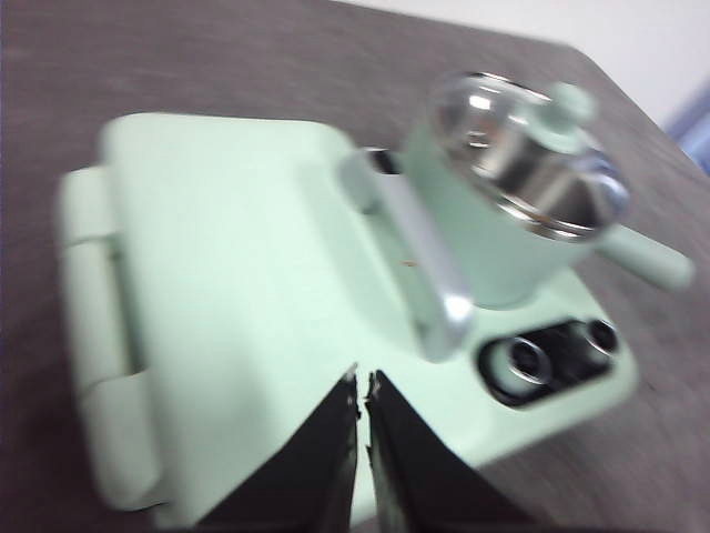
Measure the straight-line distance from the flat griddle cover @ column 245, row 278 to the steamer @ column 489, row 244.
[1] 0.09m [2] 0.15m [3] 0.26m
2
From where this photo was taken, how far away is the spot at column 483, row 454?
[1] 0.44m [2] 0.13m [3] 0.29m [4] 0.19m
3
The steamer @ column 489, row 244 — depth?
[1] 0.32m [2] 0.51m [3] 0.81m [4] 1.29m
1
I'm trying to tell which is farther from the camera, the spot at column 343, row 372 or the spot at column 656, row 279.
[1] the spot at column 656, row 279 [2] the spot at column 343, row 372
1
